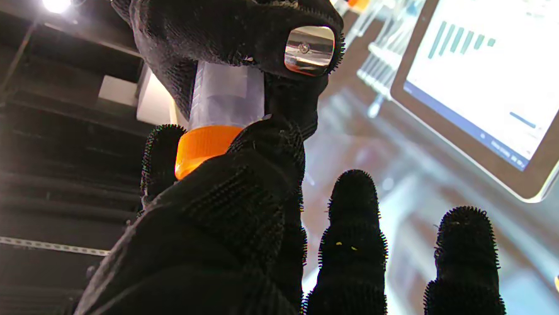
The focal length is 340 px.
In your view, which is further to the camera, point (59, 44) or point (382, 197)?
point (59, 44)

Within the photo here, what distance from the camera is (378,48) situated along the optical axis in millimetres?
900

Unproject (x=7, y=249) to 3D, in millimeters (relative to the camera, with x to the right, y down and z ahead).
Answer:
(-1958, 657, 2320)

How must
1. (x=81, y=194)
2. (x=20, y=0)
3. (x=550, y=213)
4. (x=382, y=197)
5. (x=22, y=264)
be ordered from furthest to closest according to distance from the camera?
(x=20, y=0), (x=81, y=194), (x=22, y=264), (x=382, y=197), (x=550, y=213)

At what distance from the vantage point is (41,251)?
8.000ft

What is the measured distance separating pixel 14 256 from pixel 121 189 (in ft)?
3.65

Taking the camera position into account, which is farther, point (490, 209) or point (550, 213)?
point (490, 209)

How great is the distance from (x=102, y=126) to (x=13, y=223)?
135.6 cm

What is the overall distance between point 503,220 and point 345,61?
571 millimetres

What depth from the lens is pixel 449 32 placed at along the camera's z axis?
0.76 m

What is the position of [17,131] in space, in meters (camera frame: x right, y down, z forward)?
(-2.653, -0.265, 3.310)

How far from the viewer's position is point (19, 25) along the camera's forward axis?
4123 millimetres

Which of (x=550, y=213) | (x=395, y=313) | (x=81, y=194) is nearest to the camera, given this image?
(x=550, y=213)

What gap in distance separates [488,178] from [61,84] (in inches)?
185.19

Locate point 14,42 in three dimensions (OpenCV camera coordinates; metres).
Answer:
(-3.299, -1.429, 4.100)

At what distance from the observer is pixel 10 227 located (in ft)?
8.22

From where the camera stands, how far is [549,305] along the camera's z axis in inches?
20.08

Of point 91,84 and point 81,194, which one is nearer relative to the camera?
point 81,194

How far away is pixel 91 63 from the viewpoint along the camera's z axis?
4.50m

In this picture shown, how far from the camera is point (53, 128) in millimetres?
3424

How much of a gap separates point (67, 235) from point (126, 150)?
1.25m

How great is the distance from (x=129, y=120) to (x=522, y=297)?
399.4cm

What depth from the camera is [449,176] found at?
0.68 metres
